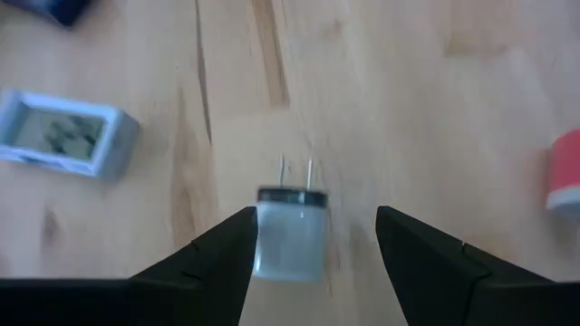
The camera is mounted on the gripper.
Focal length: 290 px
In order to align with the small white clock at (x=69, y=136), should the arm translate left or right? left
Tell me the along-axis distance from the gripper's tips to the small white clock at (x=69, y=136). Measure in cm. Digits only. 3.9
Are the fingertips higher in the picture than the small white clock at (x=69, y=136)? no
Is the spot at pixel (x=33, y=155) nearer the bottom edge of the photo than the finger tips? no
